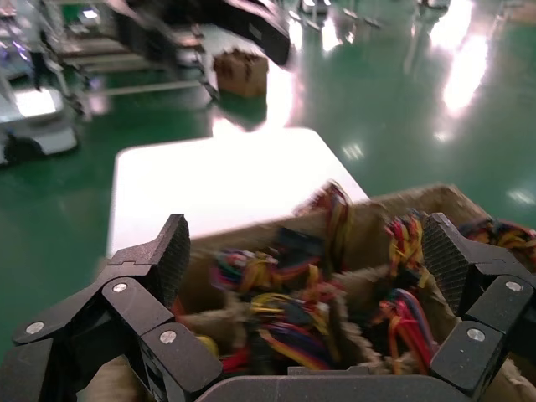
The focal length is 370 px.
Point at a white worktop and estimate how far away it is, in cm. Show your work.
Location: (216, 183)
Edge pixels: (111, 201), (342, 163)
Span in pixels = √((342 − 111)² + (201 − 163)²) = 234 px
Real span ≈ 54.8 cm
Distance from the camera = focal length × real span ÷ span in pixels = 370 × 54.8 ÷ 234 = 86.6 cm
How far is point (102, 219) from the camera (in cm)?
168.7
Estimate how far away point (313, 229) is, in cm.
39.6
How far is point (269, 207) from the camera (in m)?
0.781
